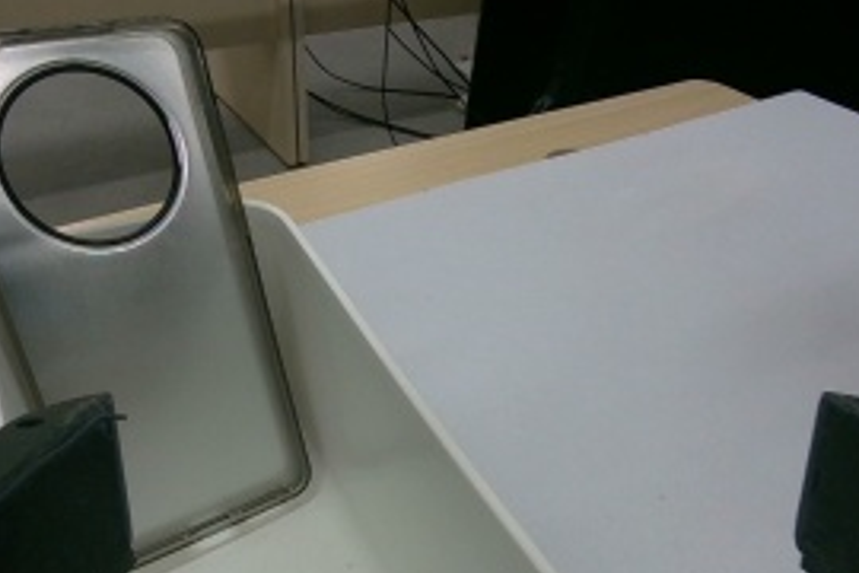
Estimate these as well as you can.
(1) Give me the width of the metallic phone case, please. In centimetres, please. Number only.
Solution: 8
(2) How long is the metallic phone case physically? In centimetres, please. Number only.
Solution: 16
